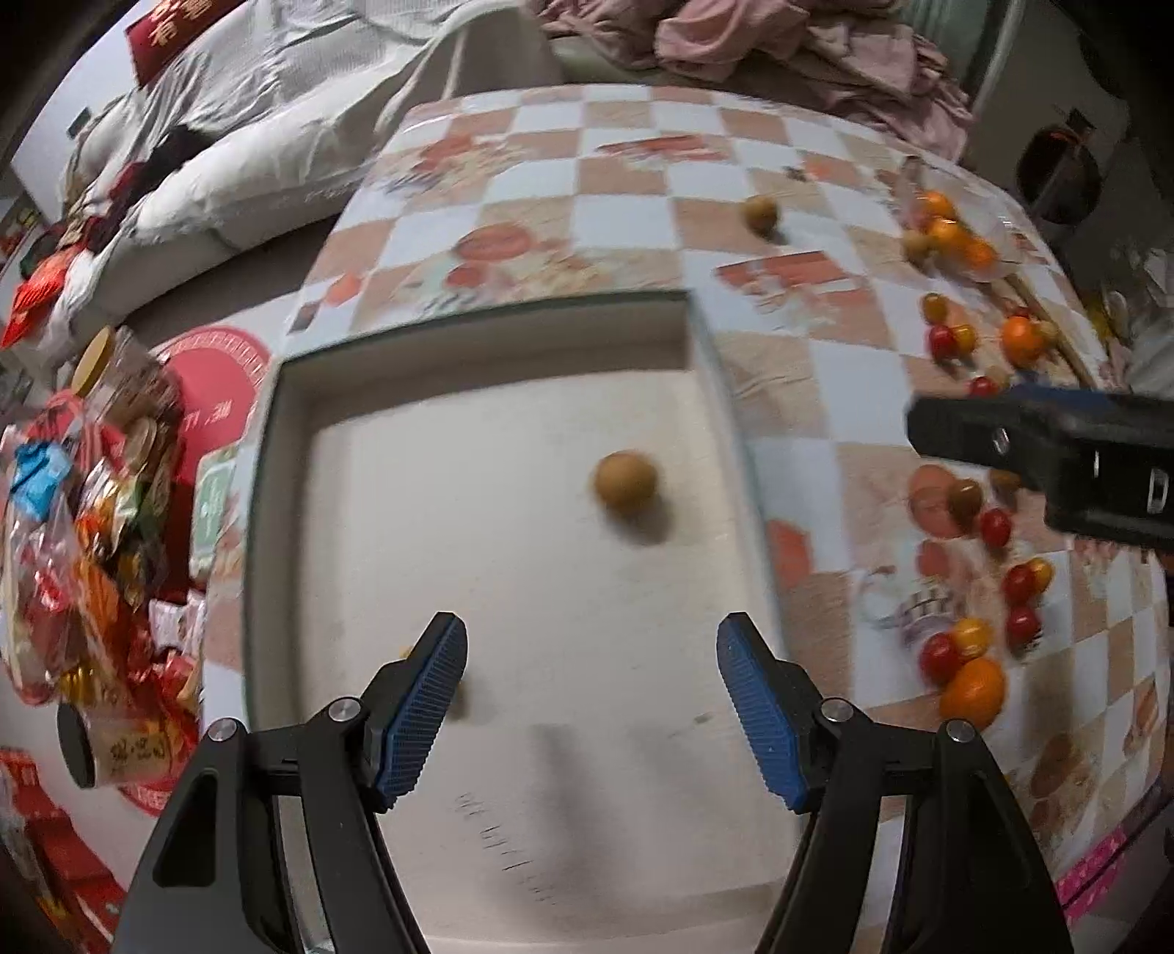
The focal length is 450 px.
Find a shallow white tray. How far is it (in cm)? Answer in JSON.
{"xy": [588, 803], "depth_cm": 14.6}
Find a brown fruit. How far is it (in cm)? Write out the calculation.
Location: (625, 475)
Endpoints: (605, 456), (646, 505)
Size in pixels = sqrt((646 - 605)^2 + (505 - 456)^2) = 64 px
Real size ≈ 2.4 cm
Depth = focal length * real size / size in pixels = 450 * 2.4 / 64 = 16.9 cm
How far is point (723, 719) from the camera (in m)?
0.157
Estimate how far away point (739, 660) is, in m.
0.099
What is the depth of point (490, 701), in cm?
16.0
